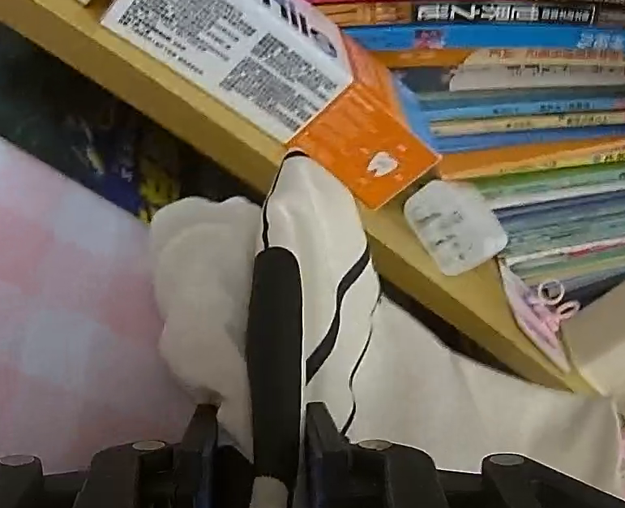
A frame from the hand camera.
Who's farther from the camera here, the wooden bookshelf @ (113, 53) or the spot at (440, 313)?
spot at (440, 313)
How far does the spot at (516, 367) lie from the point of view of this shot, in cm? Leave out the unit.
33
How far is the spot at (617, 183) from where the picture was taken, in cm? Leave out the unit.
34
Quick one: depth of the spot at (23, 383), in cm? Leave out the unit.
14
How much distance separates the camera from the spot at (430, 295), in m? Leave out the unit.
0.28
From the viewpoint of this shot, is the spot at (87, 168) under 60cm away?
Yes
